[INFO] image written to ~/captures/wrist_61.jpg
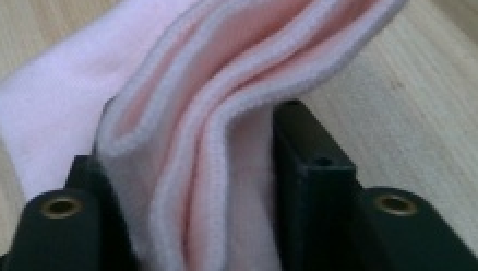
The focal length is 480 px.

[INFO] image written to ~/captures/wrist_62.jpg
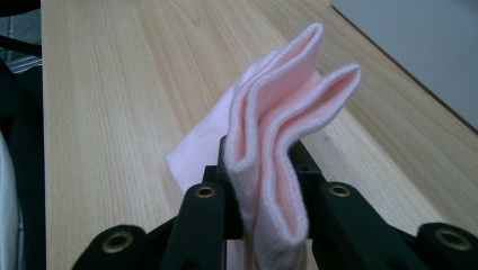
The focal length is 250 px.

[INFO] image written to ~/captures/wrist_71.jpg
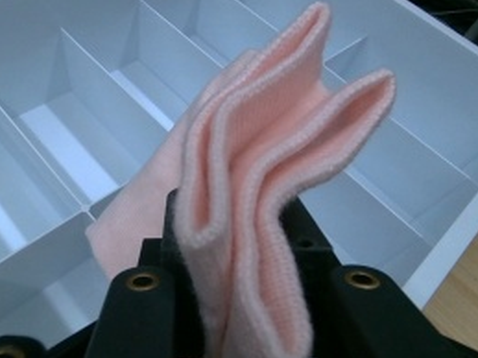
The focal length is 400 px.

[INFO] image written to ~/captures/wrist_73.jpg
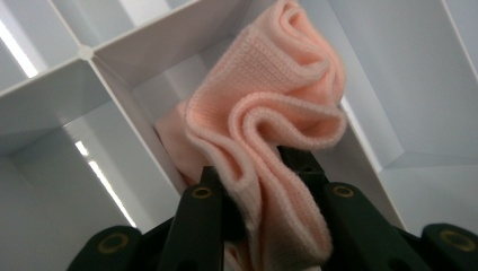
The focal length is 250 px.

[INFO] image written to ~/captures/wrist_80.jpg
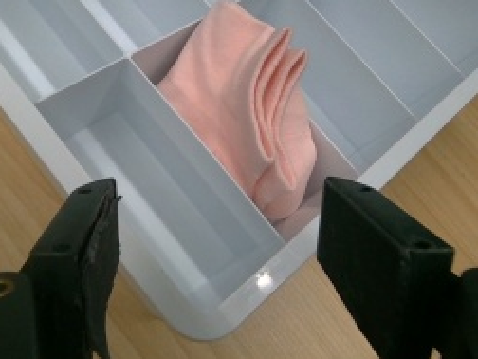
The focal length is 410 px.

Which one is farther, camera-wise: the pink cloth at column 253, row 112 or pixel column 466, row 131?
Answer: pixel column 466, row 131
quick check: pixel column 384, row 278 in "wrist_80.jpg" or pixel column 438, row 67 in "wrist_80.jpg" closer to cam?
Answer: pixel column 384, row 278 in "wrist_80.jpg"
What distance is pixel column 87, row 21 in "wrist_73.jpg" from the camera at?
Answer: 0.111 meters
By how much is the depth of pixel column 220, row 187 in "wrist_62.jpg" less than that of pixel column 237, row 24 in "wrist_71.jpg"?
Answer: 0.221 meters
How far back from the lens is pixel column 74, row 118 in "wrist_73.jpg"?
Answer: 0.108 meters
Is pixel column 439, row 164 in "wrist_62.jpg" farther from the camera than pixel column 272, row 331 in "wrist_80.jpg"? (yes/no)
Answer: no
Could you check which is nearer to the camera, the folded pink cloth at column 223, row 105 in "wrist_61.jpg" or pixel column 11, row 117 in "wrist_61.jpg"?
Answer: the folded pink cloth at column 223, row 105 in "wrist_61.jpg"
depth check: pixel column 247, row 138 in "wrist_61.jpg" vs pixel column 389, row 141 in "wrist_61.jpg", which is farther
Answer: pixel column 389, row 141 in "wrist_61.jpg"
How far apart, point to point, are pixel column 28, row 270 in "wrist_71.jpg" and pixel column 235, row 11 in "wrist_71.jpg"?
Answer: 0.220 meters
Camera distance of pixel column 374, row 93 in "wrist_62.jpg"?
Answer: 0.157 meters
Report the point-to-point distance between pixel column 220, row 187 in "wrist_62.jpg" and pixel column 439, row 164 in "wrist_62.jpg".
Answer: 0.128 meters
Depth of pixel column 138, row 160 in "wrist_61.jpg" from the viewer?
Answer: 0.072 meters
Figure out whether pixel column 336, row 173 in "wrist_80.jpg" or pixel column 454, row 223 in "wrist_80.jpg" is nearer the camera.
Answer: pixel column 336, row 173 in "wrist_80.jpg"
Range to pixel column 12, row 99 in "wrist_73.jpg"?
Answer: 0.067 meters
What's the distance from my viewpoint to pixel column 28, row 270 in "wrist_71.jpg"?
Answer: 0.171 meters
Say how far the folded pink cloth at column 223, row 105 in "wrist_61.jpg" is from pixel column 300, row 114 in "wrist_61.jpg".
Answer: 0.015 meters
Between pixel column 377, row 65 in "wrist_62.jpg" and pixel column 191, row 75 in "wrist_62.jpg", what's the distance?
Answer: 0.129 meters
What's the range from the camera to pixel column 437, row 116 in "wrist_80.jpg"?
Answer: 0.212 meters
